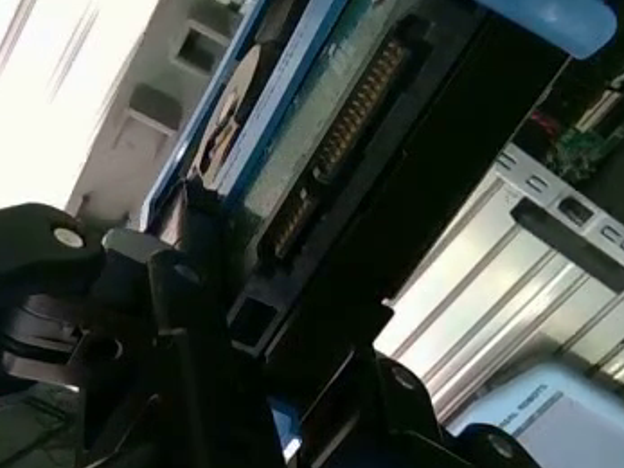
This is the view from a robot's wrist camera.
Which is further off, the surface at (108, 267) or the surface at (468, 215)? Reply in plain English.
I think the surface at (468, 215).
depth of the surface at (2, 108)
Reply in plain English.
50.7cm.
Judging by depth only, is the surface at (247, 108) nearer to the viewer than the surface at (182, 49)? Write 1 for yes and 0 for no.
1
Checking: how far is the surface at (108, 267) from the surface at (89, 179)? Reply in plain English.
~43.9cm
